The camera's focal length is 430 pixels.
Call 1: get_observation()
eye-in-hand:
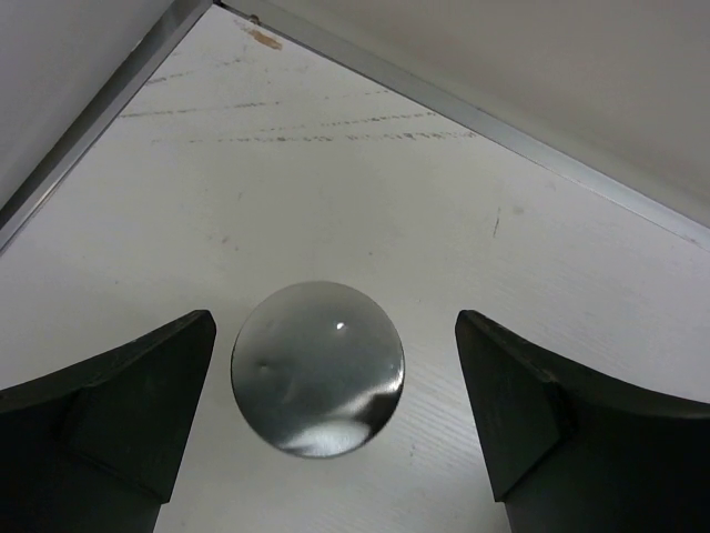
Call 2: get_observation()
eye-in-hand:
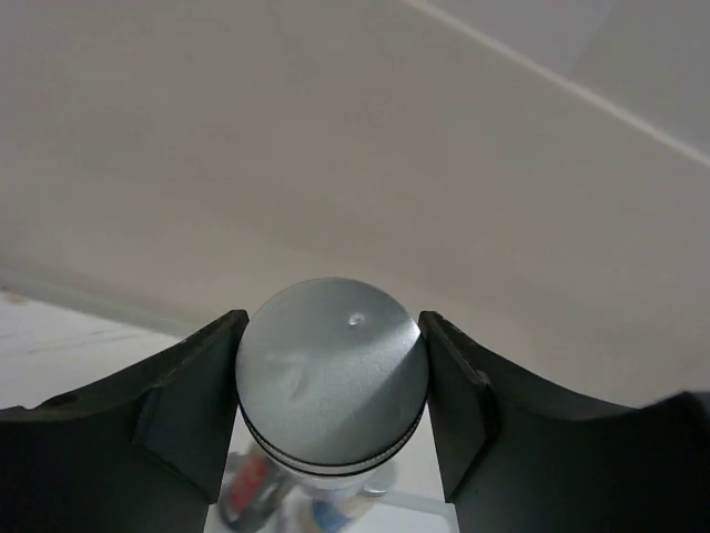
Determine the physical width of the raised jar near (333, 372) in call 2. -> 0.05 m
